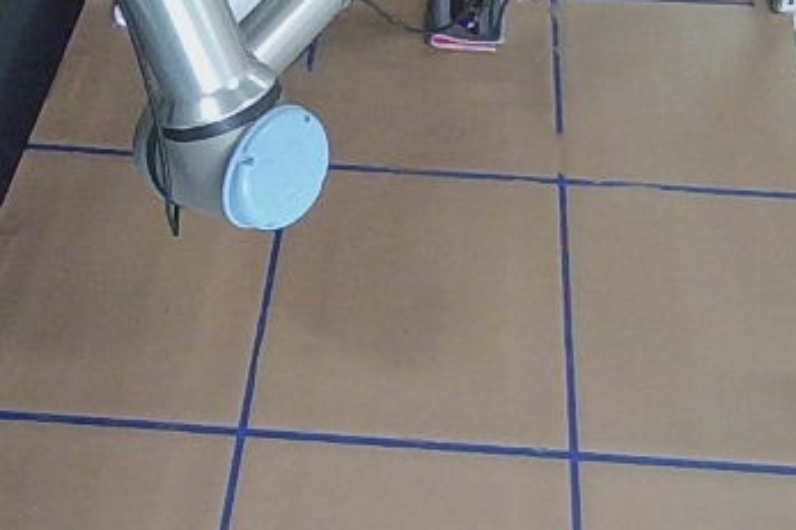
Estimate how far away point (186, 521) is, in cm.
96.0
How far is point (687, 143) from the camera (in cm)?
127.8
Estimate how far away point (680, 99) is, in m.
1.33
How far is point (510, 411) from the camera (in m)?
1.03
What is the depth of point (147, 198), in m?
1.22
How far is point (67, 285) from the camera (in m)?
1.14
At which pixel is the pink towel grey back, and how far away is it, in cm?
(446, 40), 139.1 cm
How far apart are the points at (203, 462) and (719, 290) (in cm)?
69.8
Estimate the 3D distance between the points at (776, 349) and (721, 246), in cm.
16.1
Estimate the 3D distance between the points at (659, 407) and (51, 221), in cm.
85.4
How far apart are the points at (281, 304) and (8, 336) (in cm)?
35.1
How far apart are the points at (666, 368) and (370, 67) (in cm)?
64.2
